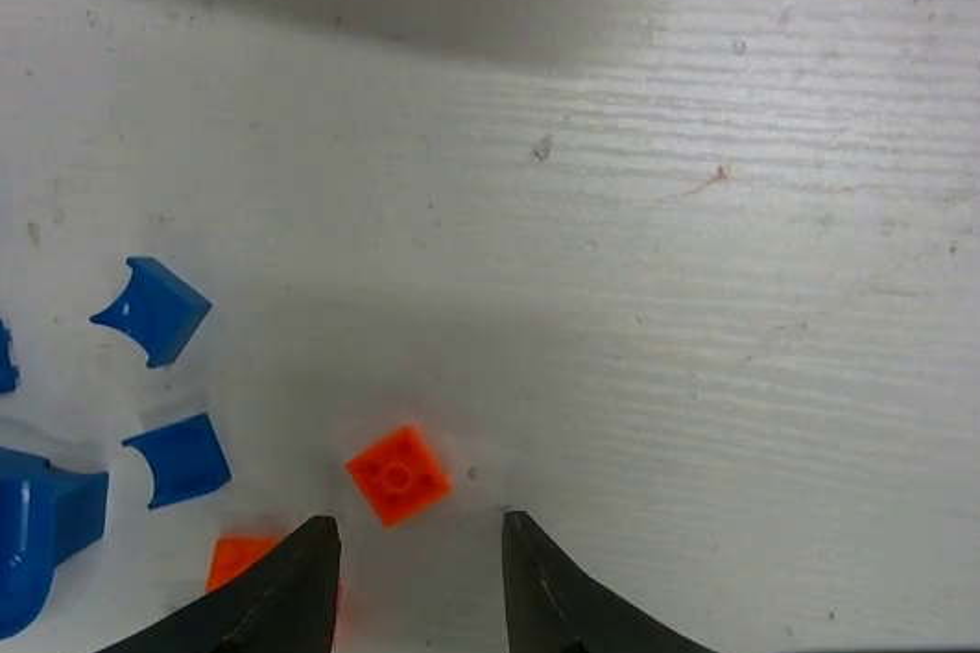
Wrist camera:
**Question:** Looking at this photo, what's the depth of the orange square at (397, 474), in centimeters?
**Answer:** 15

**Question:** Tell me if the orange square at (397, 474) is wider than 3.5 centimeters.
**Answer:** no

